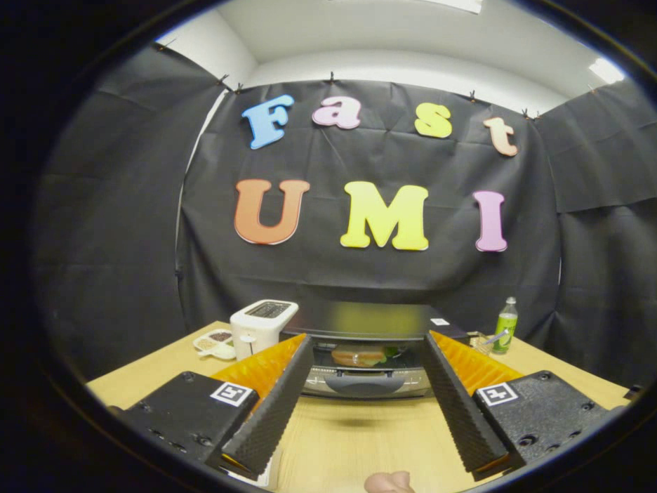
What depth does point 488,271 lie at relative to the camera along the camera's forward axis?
0.79 metres

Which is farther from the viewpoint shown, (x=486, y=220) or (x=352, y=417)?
(x=486, y=220)

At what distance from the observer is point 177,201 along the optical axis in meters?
0.90

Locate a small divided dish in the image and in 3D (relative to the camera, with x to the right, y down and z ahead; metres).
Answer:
(215, 340), at (-0.360, 0.316, 0.584)

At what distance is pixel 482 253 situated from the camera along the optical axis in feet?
2.61

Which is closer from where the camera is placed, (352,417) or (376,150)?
(352,417)

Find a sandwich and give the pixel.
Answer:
(360,355)

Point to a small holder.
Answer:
[480,342]

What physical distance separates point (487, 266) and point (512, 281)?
16.7 centimetres

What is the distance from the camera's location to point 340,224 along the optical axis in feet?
2.97

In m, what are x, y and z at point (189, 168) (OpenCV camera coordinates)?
(-0.721, -0.446, 0.934)

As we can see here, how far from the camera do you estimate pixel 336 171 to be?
37.34 inches

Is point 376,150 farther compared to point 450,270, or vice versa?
point 376,150

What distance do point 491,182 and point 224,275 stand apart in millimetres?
1276

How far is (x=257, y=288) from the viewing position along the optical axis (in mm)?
879

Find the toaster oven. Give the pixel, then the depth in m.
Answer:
(363, 321), 0.421 m

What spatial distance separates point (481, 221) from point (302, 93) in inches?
47.71

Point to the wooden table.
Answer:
[349,442]

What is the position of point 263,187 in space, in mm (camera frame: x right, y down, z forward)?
(-289, -289, 946)

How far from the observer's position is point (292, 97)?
1014 mm

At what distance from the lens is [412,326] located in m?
0.39

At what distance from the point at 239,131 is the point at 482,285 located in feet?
4.75

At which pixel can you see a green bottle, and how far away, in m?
(506, 323), 0.478 m
